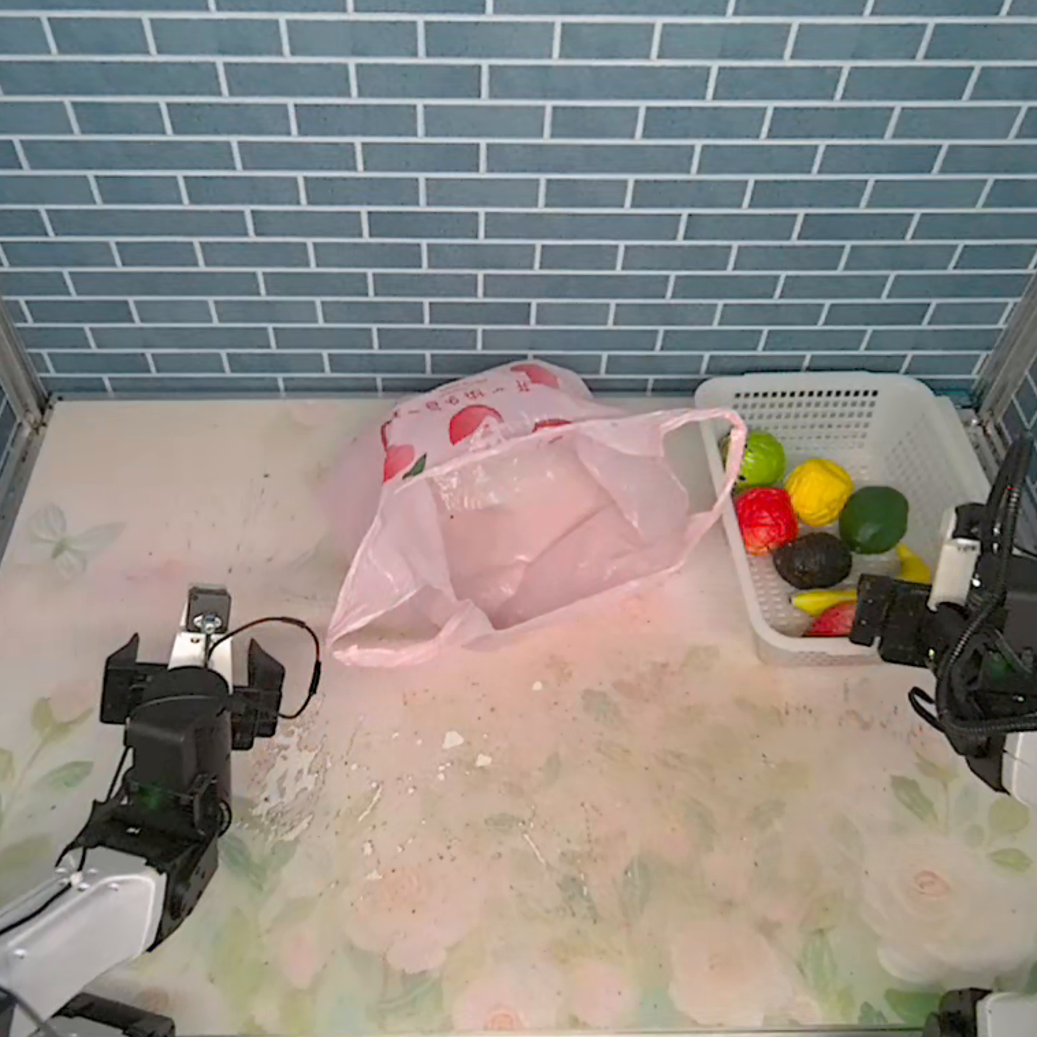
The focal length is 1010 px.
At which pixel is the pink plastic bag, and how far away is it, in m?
(505, 501), 1.133 m
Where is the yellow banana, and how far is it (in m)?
(802, 602), 1.017 m
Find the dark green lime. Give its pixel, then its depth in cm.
(873, 519), 106.8 cm
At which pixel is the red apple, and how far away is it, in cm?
(765, 517), 103.8 cm
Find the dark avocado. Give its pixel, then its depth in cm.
(813, 561), 102.0 cm
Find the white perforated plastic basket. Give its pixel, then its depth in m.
(889, 431), 1.161 m
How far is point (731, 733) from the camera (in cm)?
96.5
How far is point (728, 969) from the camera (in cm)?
82.5
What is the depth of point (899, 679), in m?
0.990
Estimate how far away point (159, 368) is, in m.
1.252
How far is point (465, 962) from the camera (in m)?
0.826
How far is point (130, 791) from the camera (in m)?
0.683
